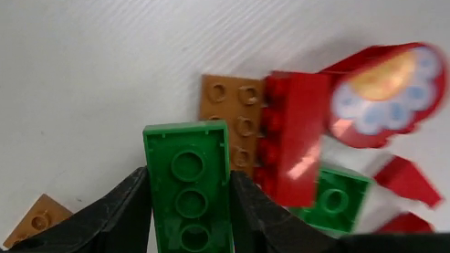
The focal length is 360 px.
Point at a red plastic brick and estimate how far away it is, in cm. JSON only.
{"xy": [293, 137], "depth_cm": 16.6}
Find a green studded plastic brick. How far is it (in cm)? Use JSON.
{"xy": [188, 197], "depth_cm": 13.9}
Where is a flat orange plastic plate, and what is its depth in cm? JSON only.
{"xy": [225, 100], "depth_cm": 18.0}
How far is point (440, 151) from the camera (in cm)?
20.9
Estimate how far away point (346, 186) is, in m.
0.187
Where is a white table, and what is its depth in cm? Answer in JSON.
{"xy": [93, 23], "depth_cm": 17.4}
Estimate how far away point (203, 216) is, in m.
0.142
